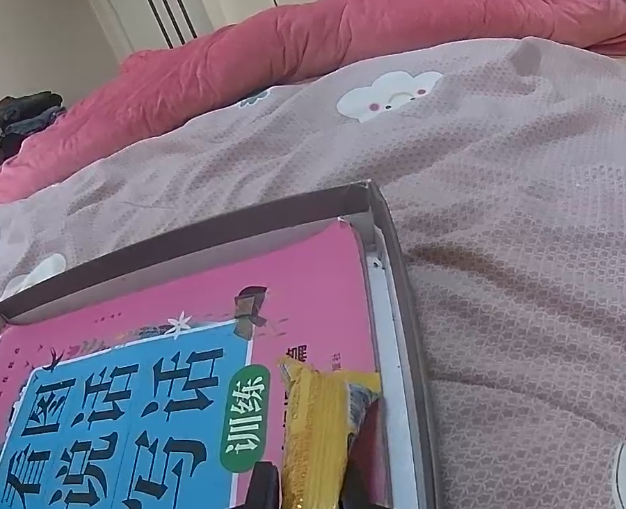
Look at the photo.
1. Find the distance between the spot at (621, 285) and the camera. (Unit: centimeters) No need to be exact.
15
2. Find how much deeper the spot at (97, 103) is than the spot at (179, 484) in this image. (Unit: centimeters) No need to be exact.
63
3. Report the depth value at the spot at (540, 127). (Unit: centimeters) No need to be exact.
25
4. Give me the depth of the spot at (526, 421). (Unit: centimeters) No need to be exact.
13
